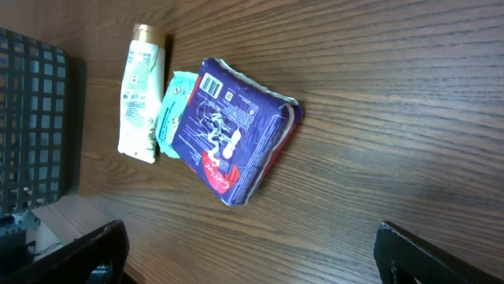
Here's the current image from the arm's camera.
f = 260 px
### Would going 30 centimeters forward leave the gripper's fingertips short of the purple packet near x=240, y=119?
no

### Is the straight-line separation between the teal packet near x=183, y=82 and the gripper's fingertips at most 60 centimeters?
yes

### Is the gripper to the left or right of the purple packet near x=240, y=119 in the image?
right

